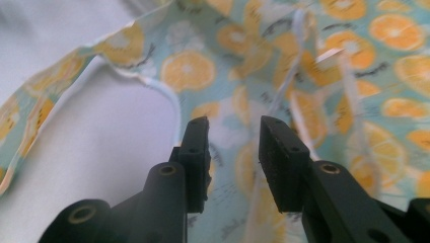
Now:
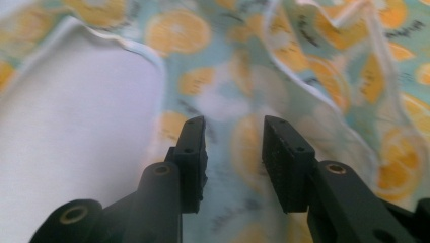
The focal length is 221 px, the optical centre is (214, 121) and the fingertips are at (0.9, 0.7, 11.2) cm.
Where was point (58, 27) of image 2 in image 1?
[87, 67]
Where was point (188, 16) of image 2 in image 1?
[196, 57]
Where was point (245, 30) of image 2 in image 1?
[245, 69]
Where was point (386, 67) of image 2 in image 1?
[357, 103]
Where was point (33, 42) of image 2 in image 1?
[69, 81]
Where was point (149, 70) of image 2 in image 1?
[164, 104]
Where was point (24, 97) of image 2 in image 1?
[62, 128]
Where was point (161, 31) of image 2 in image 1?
[173, 70]
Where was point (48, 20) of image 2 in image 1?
[81, 62]
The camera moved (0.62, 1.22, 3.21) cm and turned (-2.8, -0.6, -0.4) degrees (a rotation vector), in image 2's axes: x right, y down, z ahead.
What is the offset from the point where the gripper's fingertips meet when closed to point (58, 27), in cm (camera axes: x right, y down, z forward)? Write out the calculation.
In image 1: (87, 67)
Lens distortion: small
Without the rotation = (87, 67) rotated by (2.8, 0.6, 0.4) degrees = (89, 55)
Parallax in x = 89 - 58 = 31 px
Pixels from centre = 89 - 214 = -125 px
Depth = (focal length × move right - pixels from centre × move ahead) / parallax = (221 × 0.62 - (-125) × 3.21) / 31 = (137.02 - (-401.25)) / 31 = 538.27 / 31 = 17.4 cm
Right of the camera ≈ -12.4 cm
Down from the camera ≈ -7.5 cm
Offset = (right, down, depth) - fingertips = (-12.4, -7.5, 17.4) - (0.9, 0.7, 11.2) = (-13.3, -8.2, 6.2) cm
Between the fingers? no
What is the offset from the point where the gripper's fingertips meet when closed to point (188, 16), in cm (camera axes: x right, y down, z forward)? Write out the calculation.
In image 1: (196, 57)
Lens distortion: small
Without the rotation = (196, 57) rotated by (2.8, 0.6, 0.4) degrees = (199, 45)
Parallax in y = 45 - 16 = 29 px
Pixels from centre = 45 - 121 = -76 px
Depth = (focal length × move down - pixels from centre × move ahead) / parallax = (221 × 1.22 - (-76) × 3.21) / 29 = (269.62 - (-243.96)) / 29 = 513.58 / 29 = 17.7 cm
Right of the camera = (x - centre x) × depth / focal length = (188 - 214) × 17.7 / 221 = -2.1 cm
Down from the camera = (y - centre y) × depth / focal length = (16 - 121) × 17.7 / 221 = -8.4 cm
Offset = (right, down, depth) - fingertips = (-2.1, -8.4, 17.7) - (0.9, 0.7, 11.2) = (-3.0, -9.1, 6.5) cm
Between the fingers? no
